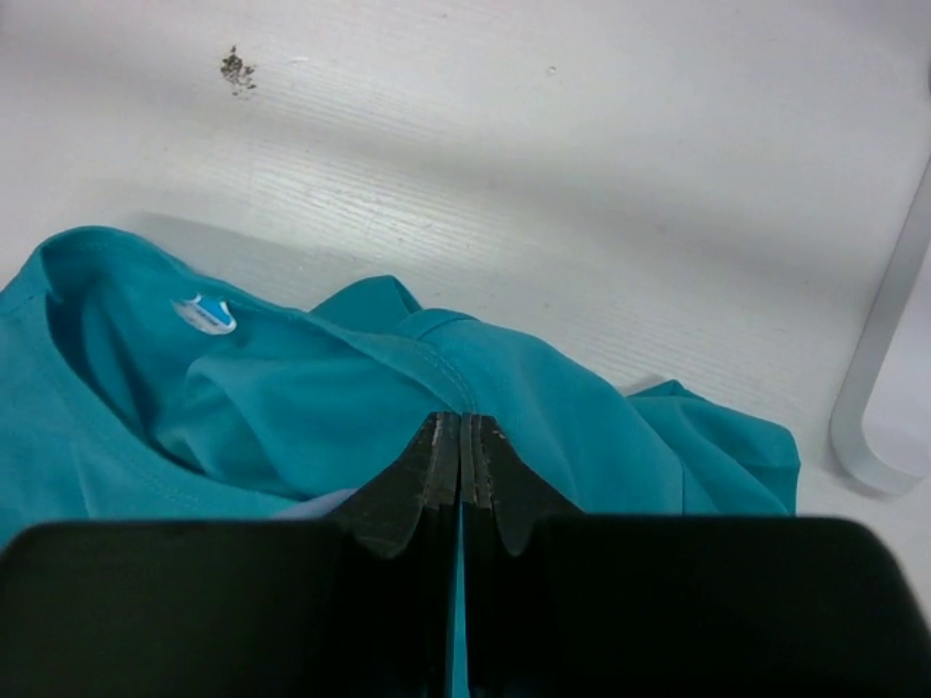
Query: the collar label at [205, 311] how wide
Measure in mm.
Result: 15mm
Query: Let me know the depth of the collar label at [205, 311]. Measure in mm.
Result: 234mm
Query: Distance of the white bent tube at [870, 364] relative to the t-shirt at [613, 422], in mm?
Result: 114mm
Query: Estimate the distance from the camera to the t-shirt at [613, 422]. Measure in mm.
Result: 224mm
